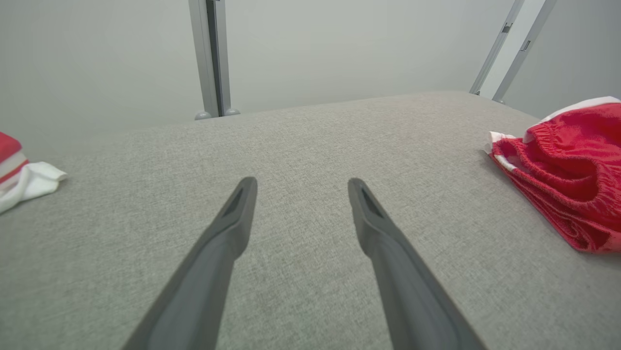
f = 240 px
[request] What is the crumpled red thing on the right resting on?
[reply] It is resting on the grey, speckled surface.
[request] Find the distance between the spot at (528, 216) and the camera. Answer in a sentence.
[reply] The camera sees the spot at (528, 216) at a depth of 19.6 cm.
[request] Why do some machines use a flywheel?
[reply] A flywheel stores rotational energy, which helps keep the machine's speed steady.
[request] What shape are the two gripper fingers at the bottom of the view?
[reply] They are long and narrow, with rounded tips.
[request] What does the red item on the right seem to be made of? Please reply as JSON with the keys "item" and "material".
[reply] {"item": "red item on the right", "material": "fabric"}
[request] does the spot at (358, 108) sit further than 71 cm away from the lens
[reply] no
[request] Which has the larger depth value, the upright metal post located at (206, 59) or the plain pale wall located at (340, 49)? Answer in a sentence.
[reply] Of the upright metal post located at (206, 59) and the plain pale wall located at (340, 49), the one sitting further away is the plain pale wall.
[request] i need the depth for the spot at (376, 83)
Answer in a sentence.
[reply] The z-distance from the camera to the spot at (376, 83) is 74.3 cm.
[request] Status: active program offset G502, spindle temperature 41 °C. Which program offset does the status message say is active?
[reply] G502
